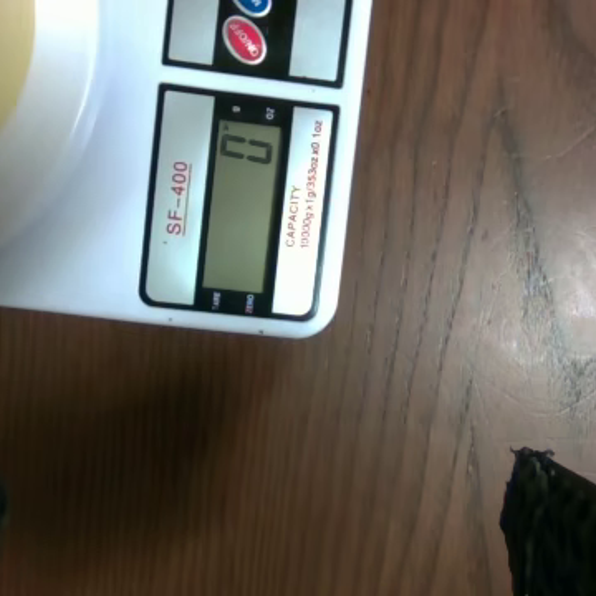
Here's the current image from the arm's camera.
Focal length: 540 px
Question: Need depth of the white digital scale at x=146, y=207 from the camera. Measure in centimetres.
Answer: Roughly 16.5 cm.

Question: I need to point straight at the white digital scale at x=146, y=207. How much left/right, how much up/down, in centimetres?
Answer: 3.4 cm left / 2.4 cm up.

